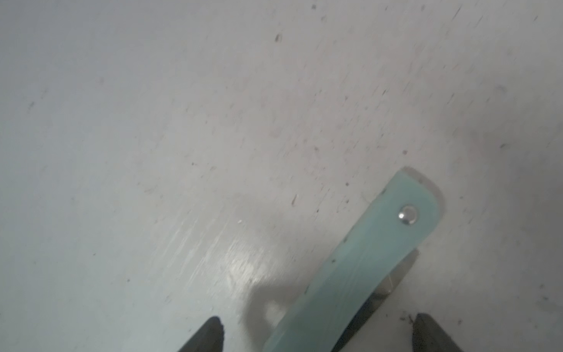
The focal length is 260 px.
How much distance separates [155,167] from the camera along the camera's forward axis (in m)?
0.121

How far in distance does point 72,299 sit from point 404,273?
146mm

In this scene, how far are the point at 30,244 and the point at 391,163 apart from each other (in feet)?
0.565

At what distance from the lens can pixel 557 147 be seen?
88mm

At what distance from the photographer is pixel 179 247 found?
11.5cm

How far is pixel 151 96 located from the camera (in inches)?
4.91

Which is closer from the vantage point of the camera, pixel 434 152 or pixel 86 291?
pixel 434 152

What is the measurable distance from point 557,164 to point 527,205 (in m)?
0.017

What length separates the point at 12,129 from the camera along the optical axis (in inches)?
5.56

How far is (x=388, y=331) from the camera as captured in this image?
9.2cm

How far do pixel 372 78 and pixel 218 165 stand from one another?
2.86 inches

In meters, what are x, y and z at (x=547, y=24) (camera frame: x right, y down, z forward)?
(0.099, -0.052, 0.092)

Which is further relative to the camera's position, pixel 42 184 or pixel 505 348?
pixel 42 184

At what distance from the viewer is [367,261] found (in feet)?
0.310

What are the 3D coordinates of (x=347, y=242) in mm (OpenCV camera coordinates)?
(25, 24, 98)

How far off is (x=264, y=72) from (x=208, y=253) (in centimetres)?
7.7

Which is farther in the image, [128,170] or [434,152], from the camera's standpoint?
[128,170]

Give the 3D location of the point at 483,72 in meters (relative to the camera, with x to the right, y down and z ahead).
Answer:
(0.077, -0.037, 0.095)

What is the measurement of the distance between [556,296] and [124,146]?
179 millimetres

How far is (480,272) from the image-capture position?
8.8 cm

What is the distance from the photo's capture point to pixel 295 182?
0.344 feet
